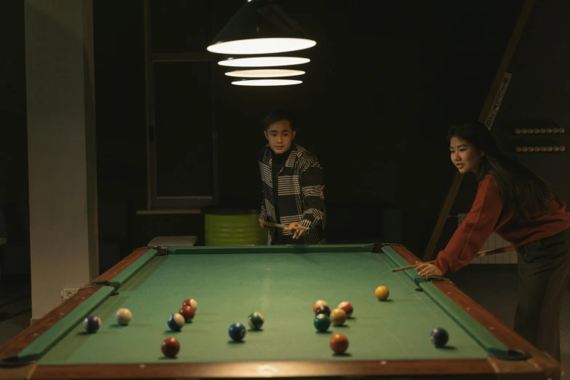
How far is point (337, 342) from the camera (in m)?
2.043
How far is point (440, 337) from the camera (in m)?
2.098
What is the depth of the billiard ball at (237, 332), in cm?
218.6
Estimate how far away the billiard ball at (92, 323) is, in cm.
232.4
